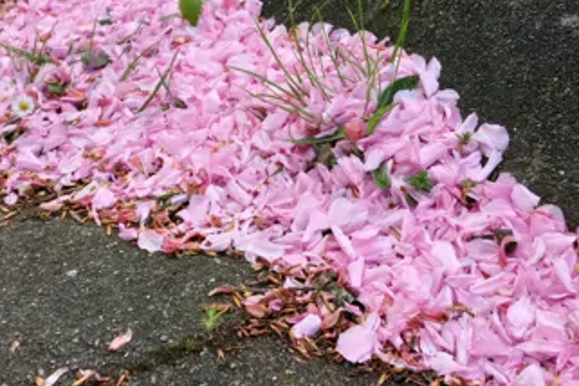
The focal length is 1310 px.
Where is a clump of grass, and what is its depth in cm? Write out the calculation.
Pixel: (334, 69)
Edges: (269, 107), (408, 26)
Span in the image = √((408 - 269)² + (107 - 26)²) = 161 px
Real span ≈ 11.0 cm
Depth = focal length · real span / span in the image = 1310 · 11.0 / 161 = 89.5 cm
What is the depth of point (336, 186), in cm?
82.6
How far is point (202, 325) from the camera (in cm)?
74.9
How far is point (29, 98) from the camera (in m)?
0.987
